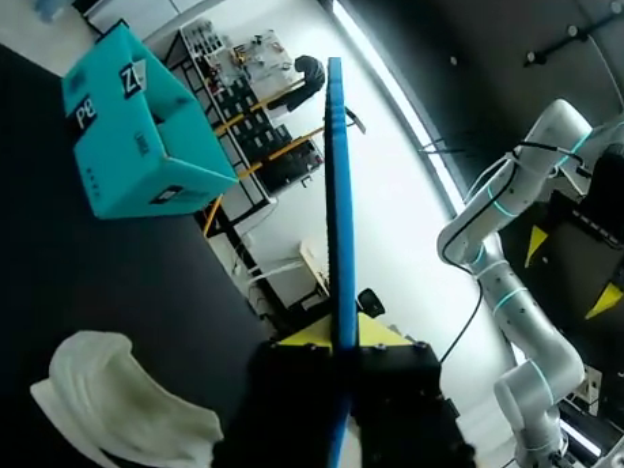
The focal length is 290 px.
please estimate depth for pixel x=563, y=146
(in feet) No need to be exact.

1 foot

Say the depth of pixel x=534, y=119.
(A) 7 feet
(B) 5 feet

(A)

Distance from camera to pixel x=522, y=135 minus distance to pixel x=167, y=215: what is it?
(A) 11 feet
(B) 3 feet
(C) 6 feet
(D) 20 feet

(C)

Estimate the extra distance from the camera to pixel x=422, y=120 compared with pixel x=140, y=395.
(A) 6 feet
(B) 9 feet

(B)

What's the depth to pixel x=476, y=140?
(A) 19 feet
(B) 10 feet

(B)

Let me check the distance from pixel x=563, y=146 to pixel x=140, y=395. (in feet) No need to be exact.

2 feet

